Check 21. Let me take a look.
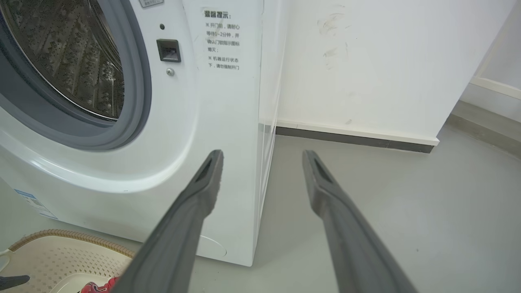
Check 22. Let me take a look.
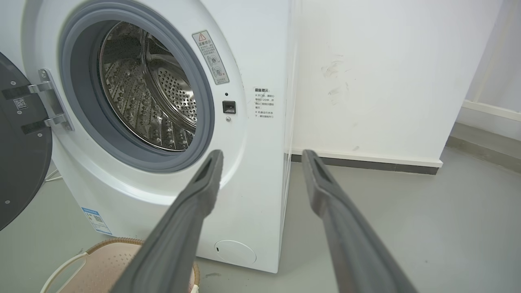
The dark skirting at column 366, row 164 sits 37.7 inches from the camera.
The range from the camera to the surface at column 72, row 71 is 15.4 inches.
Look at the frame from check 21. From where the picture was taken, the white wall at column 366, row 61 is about 27.3 inches away.
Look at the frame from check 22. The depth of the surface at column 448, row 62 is 27.6 inches.
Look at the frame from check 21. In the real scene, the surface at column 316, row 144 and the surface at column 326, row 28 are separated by 17.6 inches, point to point.
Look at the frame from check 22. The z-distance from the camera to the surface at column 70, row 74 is 15.4 inches.
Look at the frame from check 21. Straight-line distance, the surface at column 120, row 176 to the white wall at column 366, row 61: 31.2 inches.
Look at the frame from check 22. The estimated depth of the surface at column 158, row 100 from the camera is 29.1 inches.
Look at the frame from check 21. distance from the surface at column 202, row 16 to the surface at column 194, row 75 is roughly 2.6 inches
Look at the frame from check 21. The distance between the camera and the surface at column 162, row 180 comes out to 12.3 inches.
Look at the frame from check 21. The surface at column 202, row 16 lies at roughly 6.5 inches from the camera.
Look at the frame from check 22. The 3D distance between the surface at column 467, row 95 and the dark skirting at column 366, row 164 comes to 33.0 inches.
